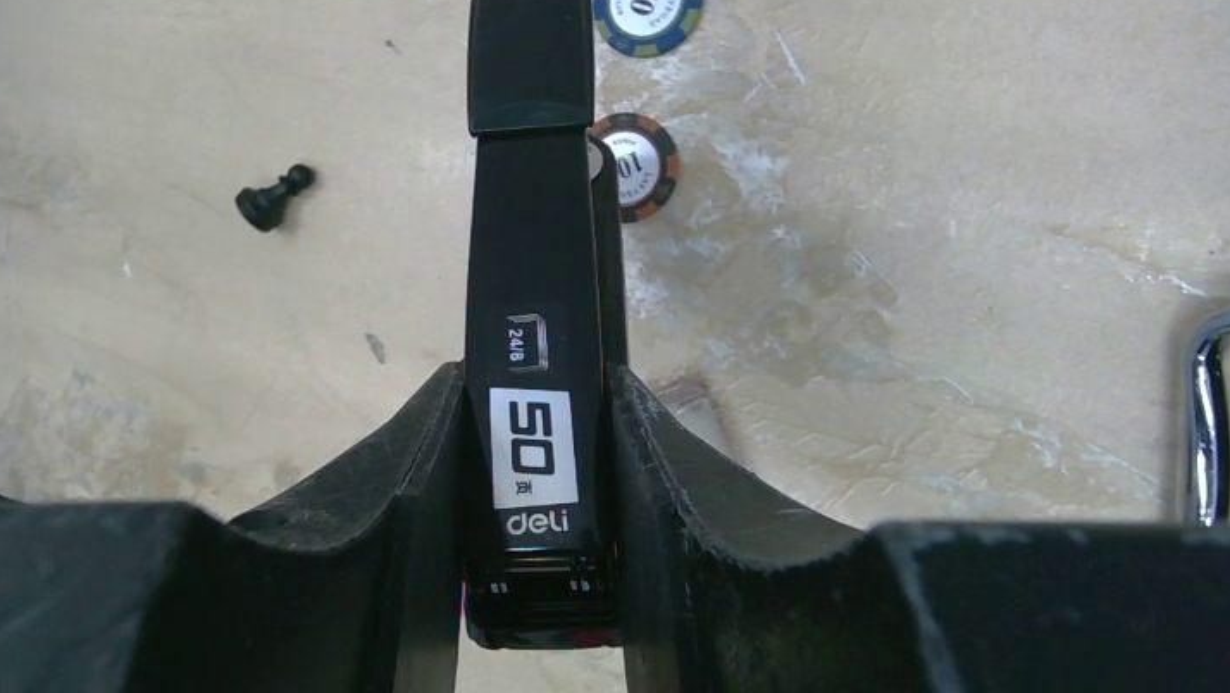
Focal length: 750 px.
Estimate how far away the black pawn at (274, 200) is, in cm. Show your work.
True span ≈ 3.3 cm
Edges: (243, 217), (314, 181)
Apparent span = √((314 - 243)² + (217 - 181)²) = 80 px
Depth = focal length · true span / apparent span = 750 · 3.3 / 80 = 30.9 cm
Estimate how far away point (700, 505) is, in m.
0.079
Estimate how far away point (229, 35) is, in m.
0.334
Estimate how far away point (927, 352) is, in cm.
24.2
